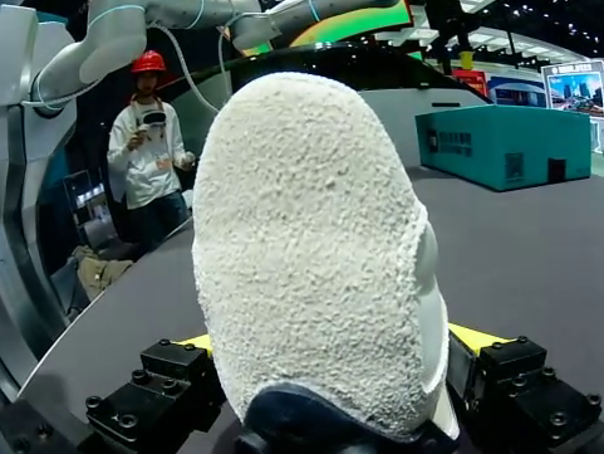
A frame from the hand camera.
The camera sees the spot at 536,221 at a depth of 0.214 metres.
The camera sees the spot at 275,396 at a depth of 0.049 metres.
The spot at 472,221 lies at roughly 0.258 metres from the camera.
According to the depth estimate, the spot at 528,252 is 0.170 metres from the camera.
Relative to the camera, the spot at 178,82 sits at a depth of 2.516 metres.
